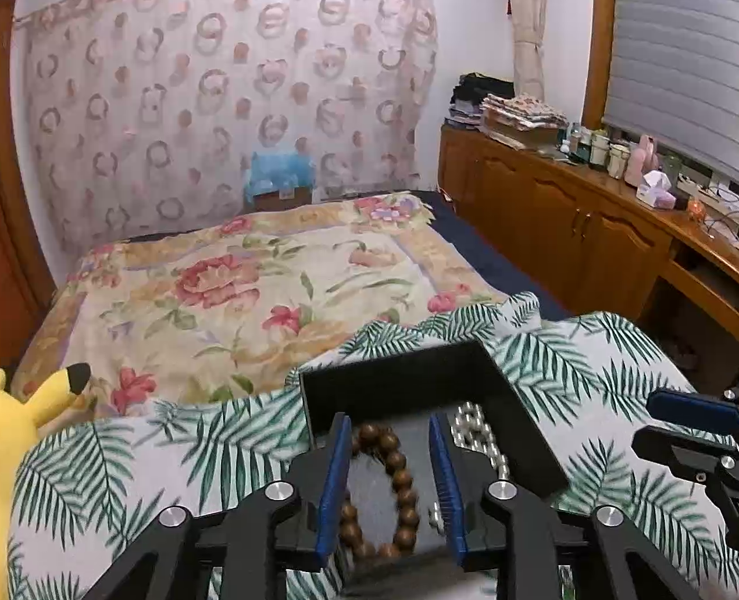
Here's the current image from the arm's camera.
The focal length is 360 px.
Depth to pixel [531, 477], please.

Around 18 cm.

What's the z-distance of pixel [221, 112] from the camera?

Close to 156 cm.

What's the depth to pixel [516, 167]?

Looks like 152 cm.

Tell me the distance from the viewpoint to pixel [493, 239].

I'd say 182 cm.

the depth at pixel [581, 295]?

About 130 cm from the camera.

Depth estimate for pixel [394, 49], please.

Looks like 162 cm.

